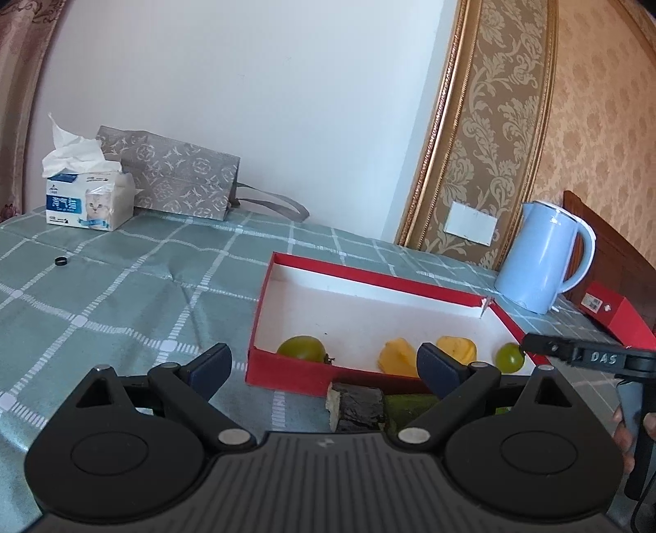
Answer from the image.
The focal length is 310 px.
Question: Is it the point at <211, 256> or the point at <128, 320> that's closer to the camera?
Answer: point at <128, 320>

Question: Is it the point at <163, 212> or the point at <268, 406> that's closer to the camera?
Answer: point at <268, 406>

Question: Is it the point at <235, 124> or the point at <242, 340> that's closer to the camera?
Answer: point at <242, 340>

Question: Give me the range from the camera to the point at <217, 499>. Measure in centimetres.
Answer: 4.1

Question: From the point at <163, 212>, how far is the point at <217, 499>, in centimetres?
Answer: 54.1

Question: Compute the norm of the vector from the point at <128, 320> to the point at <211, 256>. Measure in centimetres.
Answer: 17.3

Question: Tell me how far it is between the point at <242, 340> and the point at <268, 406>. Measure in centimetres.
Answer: 7.3

